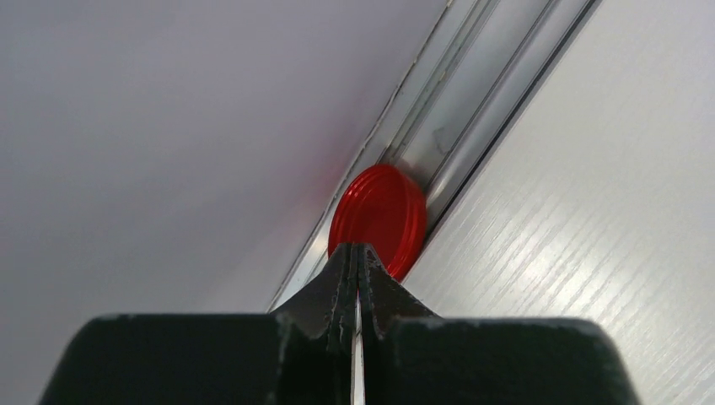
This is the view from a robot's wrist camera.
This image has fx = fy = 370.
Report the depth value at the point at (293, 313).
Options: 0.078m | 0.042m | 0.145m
0.078m
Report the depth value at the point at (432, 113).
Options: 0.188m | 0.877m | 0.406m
0.188m
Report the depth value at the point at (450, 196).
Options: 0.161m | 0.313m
0.161m
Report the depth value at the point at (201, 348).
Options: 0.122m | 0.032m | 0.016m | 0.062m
0.032m
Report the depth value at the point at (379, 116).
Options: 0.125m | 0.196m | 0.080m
0.196m
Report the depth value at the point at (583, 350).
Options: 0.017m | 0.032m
0.032m
